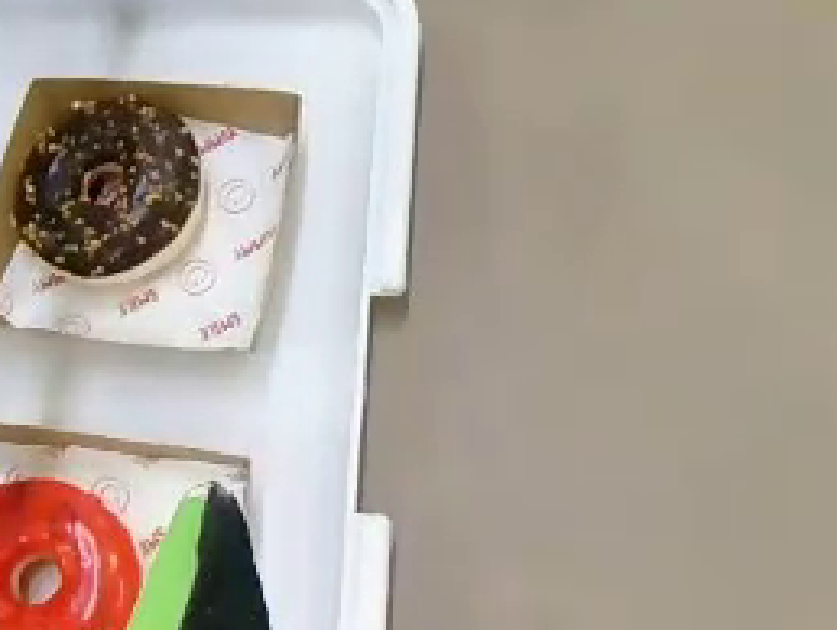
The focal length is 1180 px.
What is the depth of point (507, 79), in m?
0.591
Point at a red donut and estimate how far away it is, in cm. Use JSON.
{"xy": [27, 524], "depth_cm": 45.8}
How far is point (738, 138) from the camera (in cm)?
57.1
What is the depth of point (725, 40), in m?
0.597
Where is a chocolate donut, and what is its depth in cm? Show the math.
Location: (115, 176)
Endpoints: (41, 255), (179, 117)
Span in pixels = √((179 - 41)² + (255 - 117)²) = 195 px
Real span ≈ 9.2 cm
Depth = focal length × real span / span in pixels = 1180 × 9.2 / 195 = 55.7 cm
